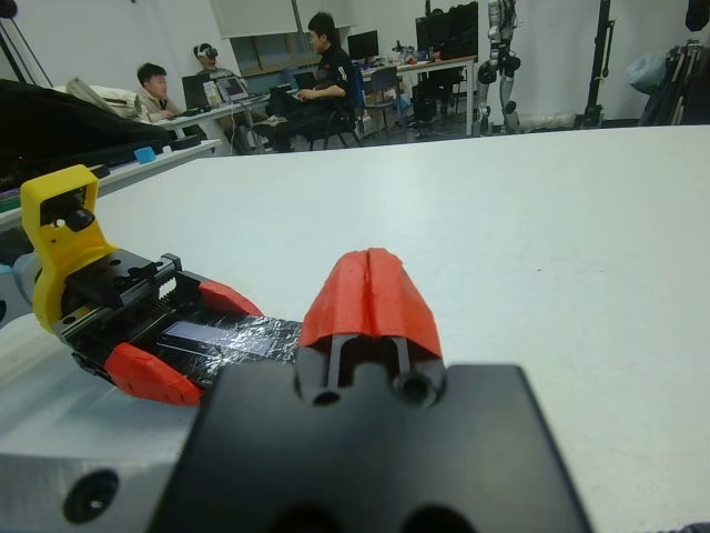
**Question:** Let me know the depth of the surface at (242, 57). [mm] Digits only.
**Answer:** 3392

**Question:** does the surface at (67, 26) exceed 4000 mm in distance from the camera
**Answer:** No.

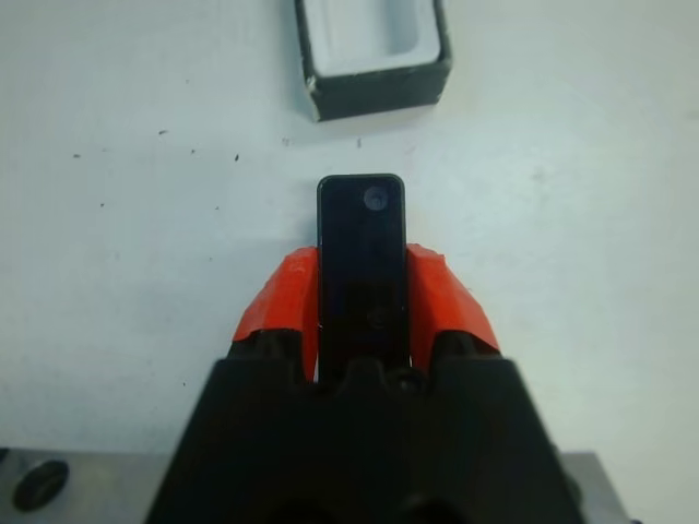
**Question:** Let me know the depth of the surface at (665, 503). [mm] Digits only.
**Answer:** 121

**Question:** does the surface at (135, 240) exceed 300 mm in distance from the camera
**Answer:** No.

